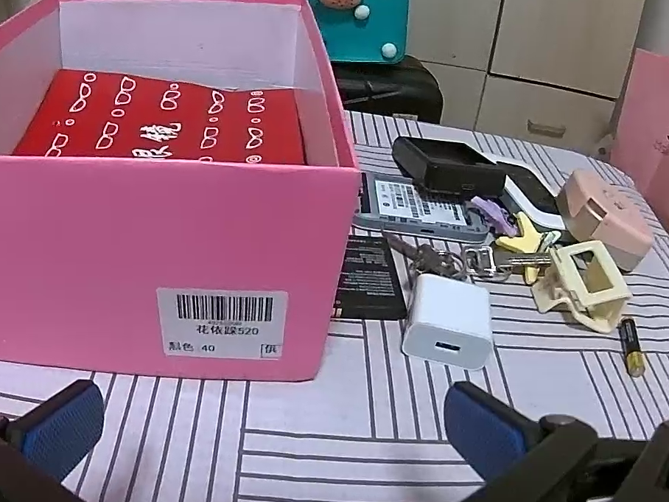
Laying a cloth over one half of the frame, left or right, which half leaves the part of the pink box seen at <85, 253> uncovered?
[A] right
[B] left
A
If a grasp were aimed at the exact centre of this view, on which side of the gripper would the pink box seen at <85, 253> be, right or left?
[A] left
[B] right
A
